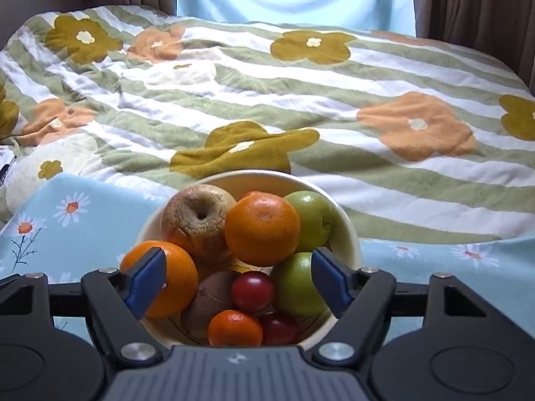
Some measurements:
I need the bowl at (343,242) at the red apple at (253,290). Do I move it left or right in the picture?
left

Up or down: where is the daisy-print cloth at (77,225) in the image relative to the red apple?
up

The red apple is staying where it is; to get the daisy-print cloth at (77,225) there, must it go farther from the camera or closer to it?
closer

Does the red apple come in narrower than 1 cm?
no

The red apple is fixed in place; which horizontal direction should the daisy-print cloth at (77,225) be shifted to reach it?
right

